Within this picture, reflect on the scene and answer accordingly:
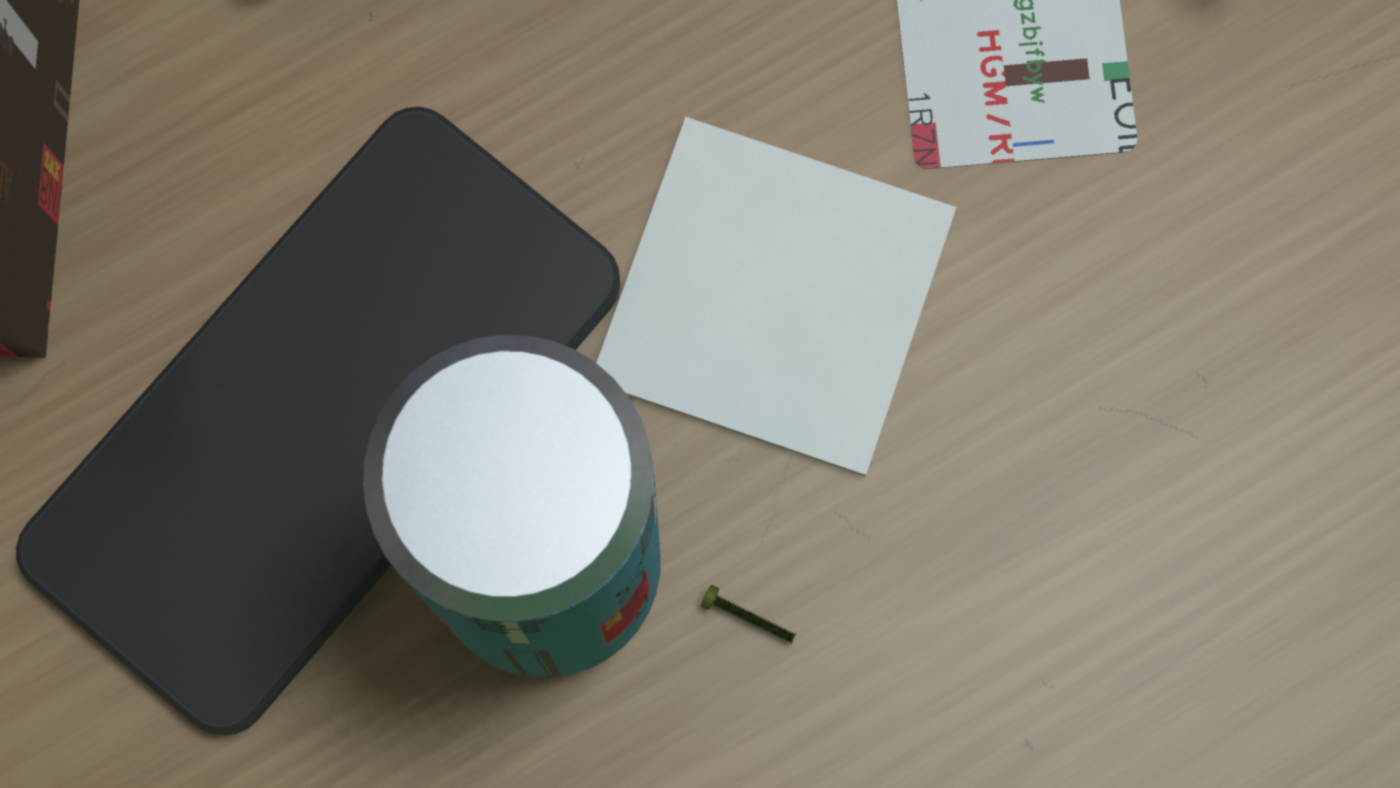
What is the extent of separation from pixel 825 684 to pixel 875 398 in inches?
2.67

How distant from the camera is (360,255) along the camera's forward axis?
0.60 meters

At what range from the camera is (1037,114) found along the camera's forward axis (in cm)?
61.1

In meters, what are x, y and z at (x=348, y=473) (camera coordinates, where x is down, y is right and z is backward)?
(0.018, -0.081, -0.586)

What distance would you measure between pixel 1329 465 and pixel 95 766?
0.968 feet

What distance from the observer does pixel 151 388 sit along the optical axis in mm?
590

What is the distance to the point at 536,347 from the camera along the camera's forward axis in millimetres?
465

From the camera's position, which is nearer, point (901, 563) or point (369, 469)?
point (369, 469)

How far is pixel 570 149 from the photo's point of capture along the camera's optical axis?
61.0 centimetres

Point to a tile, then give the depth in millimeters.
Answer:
(775, 295), 600 millimeters

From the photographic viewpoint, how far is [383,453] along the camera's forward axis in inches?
18.12

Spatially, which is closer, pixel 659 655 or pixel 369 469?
pixel 369 469

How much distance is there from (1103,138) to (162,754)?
26.5 cm

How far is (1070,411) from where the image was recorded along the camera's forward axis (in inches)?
23.56

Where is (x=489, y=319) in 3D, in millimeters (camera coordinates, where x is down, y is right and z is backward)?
(-17, -49, -594)

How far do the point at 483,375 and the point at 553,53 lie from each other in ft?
0.56

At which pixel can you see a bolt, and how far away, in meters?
(744, 614), 0.585 meters

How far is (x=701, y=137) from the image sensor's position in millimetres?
608
